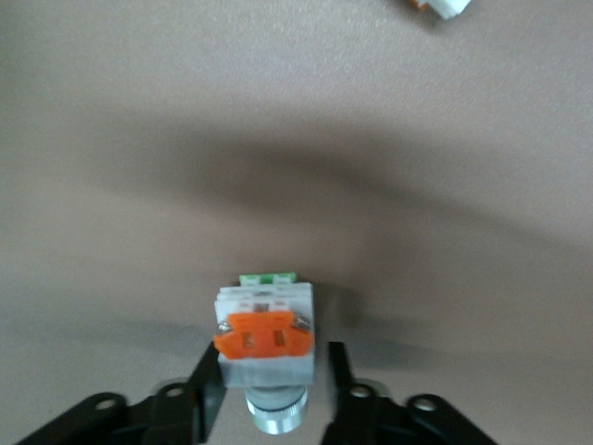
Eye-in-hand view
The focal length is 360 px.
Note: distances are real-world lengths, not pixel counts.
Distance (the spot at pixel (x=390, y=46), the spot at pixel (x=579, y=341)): 152 millimetres
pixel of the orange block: (x=266, y=336)
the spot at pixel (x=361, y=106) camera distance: 124 millimetres
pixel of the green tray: Not visible
